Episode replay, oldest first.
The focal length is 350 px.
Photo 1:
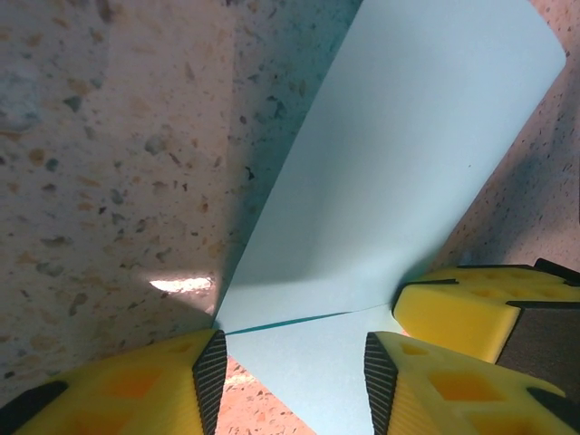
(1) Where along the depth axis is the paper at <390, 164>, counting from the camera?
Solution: roughly 10.7cm
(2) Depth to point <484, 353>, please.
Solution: roughly 11.5cm
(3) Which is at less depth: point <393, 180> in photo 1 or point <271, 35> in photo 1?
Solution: point <271, 35> in photo 1
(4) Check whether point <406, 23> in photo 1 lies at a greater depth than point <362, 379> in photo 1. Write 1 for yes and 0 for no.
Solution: 0
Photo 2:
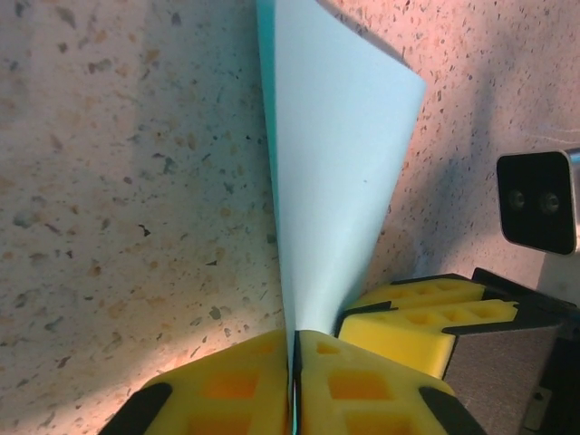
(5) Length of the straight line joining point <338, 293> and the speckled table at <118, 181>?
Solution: roughly 9.2cm
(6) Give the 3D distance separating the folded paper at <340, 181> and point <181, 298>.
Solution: roughly 6.3cm
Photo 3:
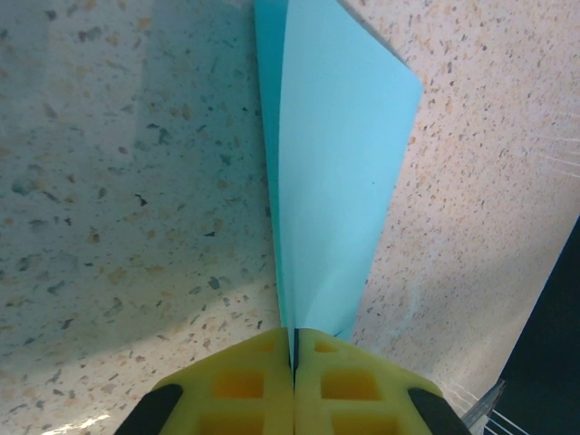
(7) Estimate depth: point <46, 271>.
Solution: roughly 7.2cm
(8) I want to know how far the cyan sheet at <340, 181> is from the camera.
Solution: roughly 11.9cm
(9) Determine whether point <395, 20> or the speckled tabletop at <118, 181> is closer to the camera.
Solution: the speckled tabletop at <118, 181>
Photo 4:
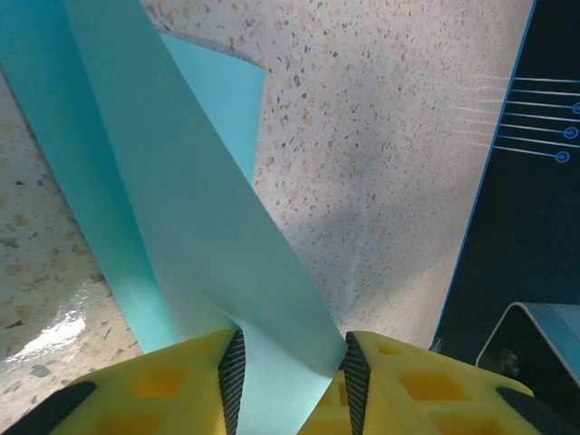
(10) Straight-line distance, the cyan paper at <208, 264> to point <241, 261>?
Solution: roughly 0.9cm
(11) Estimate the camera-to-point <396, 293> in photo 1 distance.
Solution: roughly 14.1cm
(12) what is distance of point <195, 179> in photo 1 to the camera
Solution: roughly 7.2cm
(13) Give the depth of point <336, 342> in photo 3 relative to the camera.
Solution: roughly 8.0cm
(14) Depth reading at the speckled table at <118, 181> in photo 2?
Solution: roughly 7.1cm
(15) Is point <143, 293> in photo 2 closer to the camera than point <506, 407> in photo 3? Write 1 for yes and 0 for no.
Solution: 1
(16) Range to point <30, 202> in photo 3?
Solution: roughly 6.6cm
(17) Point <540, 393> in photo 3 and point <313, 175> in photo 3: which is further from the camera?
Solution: point <540, 393> in photo 3
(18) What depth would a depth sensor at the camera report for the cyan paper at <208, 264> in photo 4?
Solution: roughly 9.0cm
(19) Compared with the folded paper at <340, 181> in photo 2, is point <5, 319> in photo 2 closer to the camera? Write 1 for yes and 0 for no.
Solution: 1
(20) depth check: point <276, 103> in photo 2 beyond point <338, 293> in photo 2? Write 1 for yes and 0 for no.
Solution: 0
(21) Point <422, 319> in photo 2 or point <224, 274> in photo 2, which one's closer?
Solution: point <224, 274> in photo 2
